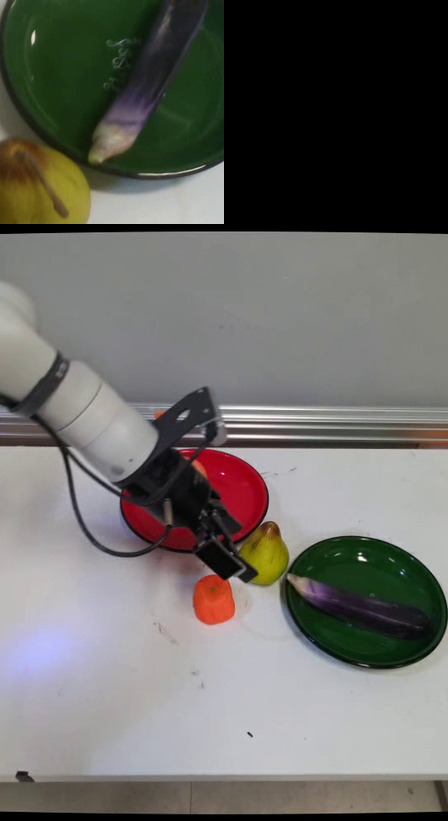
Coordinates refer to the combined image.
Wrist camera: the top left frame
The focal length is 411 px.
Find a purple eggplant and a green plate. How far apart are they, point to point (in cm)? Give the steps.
Purple eggplant: pixel (148, 88), depth ≈ 31.2 cm
Green plate: pixel (46, 82), depth ≈ 34.0 cm
Difference across the image ≈ 7.9 cm
Depth difference = 34.0 − 31.2 = 2.8 cm
Straight-line distance = √(difference across the image² + depth difference²) = √(7.9² + 2.8²) = 8.4 cm
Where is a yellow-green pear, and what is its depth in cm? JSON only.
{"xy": [29, 197], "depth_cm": 22.4}
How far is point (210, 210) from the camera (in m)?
0.321
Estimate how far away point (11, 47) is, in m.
0.323
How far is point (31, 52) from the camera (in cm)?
34.4
